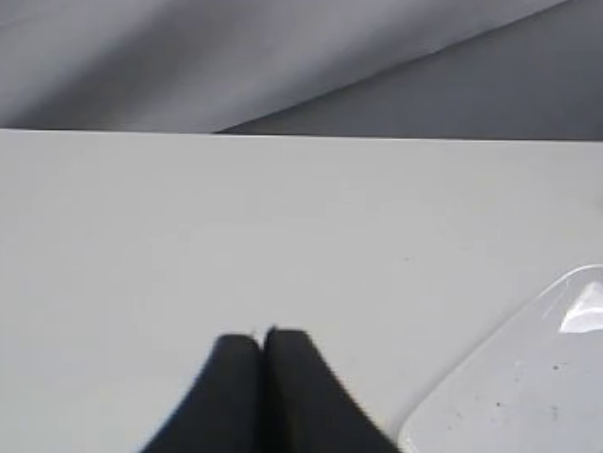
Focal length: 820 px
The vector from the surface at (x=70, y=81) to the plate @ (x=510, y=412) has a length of 0.606 m.
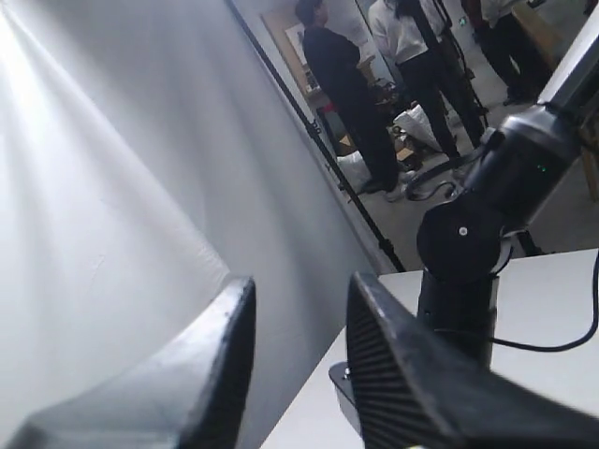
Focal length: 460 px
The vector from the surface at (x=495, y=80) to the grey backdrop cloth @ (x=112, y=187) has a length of 2.832 m.
